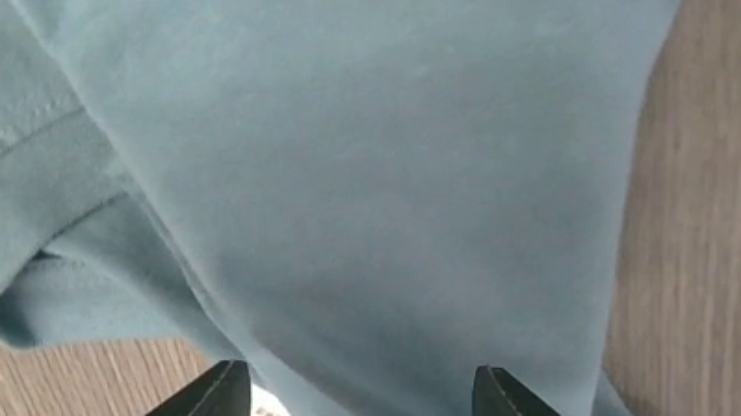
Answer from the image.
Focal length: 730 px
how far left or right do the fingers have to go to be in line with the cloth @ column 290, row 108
About 1.3 cm to the left, I think.
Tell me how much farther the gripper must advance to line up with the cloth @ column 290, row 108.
Close to 3.9 cm.
